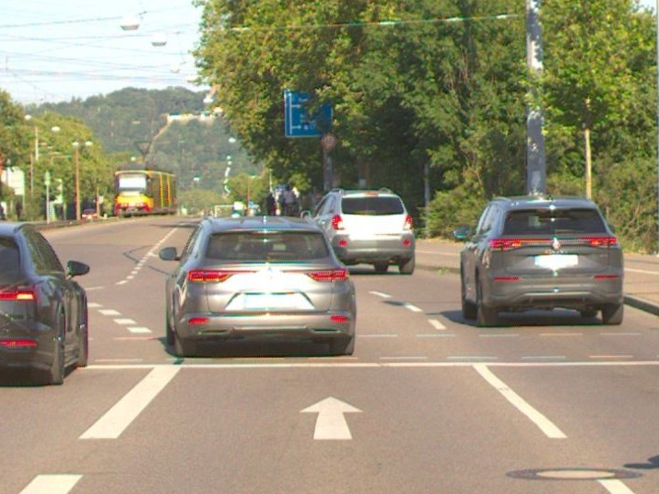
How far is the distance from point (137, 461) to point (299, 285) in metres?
12.0

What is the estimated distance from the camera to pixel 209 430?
21904mm

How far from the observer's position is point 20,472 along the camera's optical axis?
18.4 meters

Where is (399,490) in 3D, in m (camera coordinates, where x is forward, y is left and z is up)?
(17.09, -0.38, -1.31)

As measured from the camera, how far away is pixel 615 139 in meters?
74.7

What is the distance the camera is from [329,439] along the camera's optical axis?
69.0 ft

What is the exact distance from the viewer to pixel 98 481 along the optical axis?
692 inches

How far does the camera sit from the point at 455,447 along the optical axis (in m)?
20.2

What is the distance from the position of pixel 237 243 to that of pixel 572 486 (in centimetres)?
1421

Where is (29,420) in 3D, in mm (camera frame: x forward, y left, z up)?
(23196, 2192, -1261)

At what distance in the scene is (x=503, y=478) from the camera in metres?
17.8

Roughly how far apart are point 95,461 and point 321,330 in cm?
1204

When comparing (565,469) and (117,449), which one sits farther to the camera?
(117,449)

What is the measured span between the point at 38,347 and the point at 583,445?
7.24 metres

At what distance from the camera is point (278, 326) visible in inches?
1224

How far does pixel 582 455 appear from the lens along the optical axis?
19551mm

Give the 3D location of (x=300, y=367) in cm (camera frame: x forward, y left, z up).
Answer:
(3057, 28, -115)

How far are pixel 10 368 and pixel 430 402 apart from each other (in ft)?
12.8

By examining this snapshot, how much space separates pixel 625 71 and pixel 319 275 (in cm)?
4279
